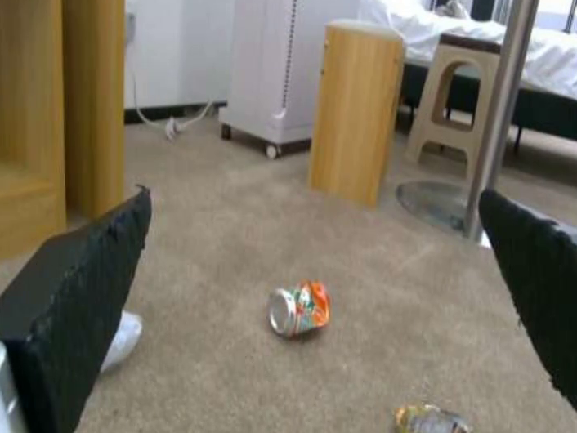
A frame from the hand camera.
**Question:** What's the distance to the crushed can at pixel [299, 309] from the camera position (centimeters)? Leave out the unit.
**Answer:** 62

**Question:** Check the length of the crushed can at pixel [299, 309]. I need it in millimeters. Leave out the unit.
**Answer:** 103

